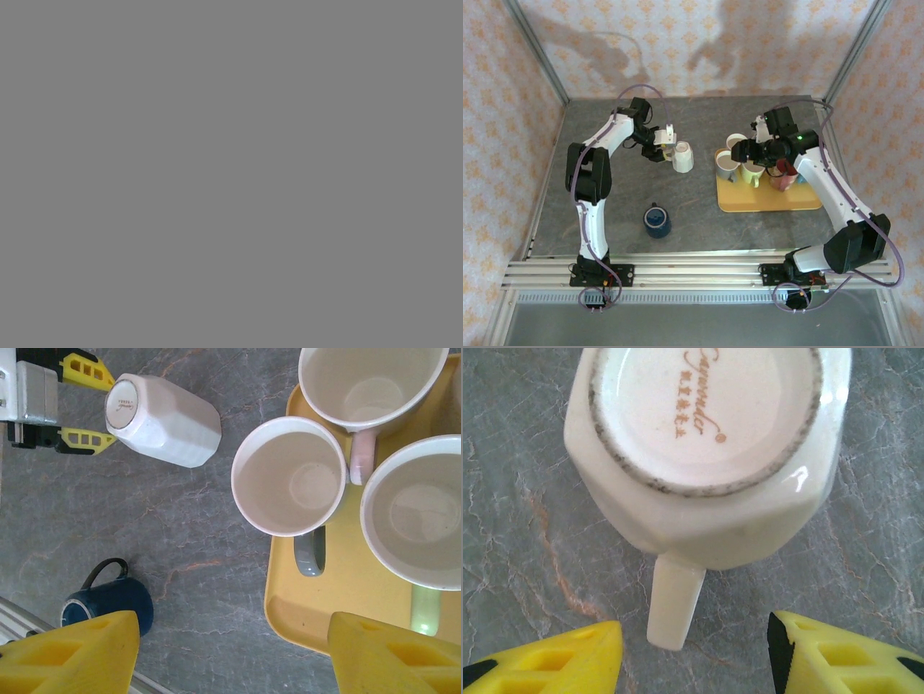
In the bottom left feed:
Query: if the hand moves 0.4 meters straight ahead, does it still fall short of the mug at (162,420)
Write 1 for yes and 0 for no.
Result: 0
Query: What vertical correction in the tool frame aligns the tool tip with the mug at (162,420) (metres)?
Result: 0.04 up
Query: Before grasping the mug at (162,420), should you move the gripper right? Write 1 for yes and 0 for no.
Result: 0
